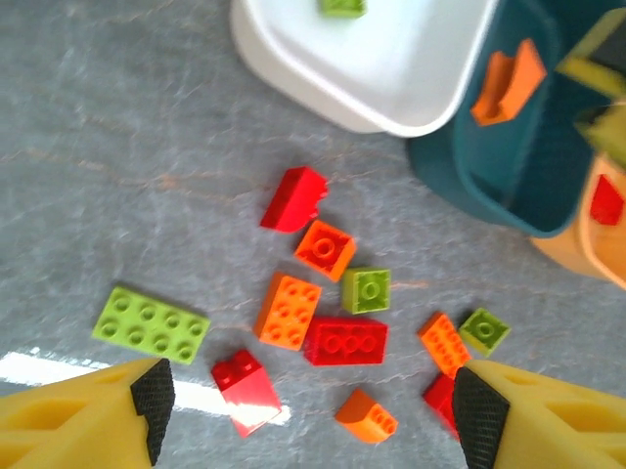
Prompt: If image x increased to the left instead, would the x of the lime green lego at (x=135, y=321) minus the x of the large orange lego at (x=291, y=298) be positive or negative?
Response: positive

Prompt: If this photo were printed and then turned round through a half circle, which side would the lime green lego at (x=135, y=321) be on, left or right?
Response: right

